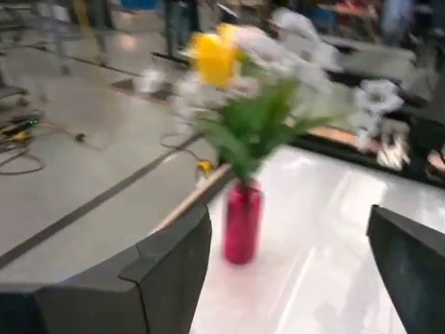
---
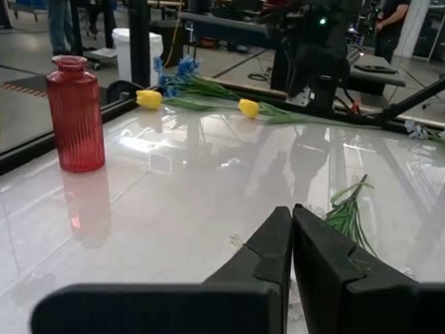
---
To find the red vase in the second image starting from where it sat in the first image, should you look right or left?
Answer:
left
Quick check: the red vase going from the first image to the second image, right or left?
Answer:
left
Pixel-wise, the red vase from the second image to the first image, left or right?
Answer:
right
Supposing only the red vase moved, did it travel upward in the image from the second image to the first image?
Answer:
no
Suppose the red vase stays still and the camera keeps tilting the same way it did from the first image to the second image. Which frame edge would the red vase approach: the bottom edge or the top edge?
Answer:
the top edge
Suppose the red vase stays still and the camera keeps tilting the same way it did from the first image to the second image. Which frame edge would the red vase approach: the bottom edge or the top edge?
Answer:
the top edge
